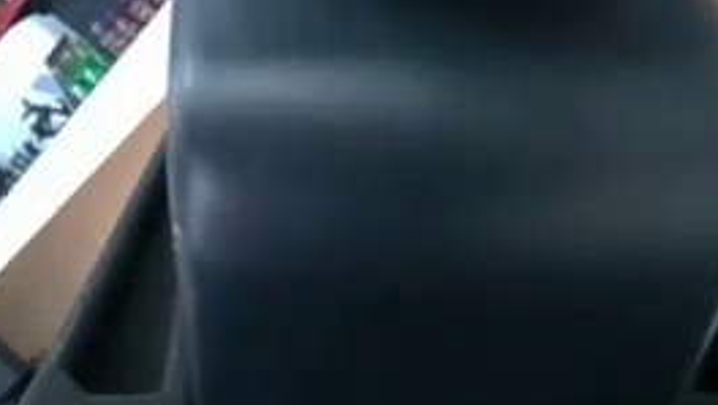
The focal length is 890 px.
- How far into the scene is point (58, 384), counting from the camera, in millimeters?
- Approximately 81 millimeters.
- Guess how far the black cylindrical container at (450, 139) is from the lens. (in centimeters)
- Approximately 5.4 centimeters.
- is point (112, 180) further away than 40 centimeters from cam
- Yep.
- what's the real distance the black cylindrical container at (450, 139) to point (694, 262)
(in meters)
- Approximately 0.017 meters.
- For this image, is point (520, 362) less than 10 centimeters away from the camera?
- Yep.
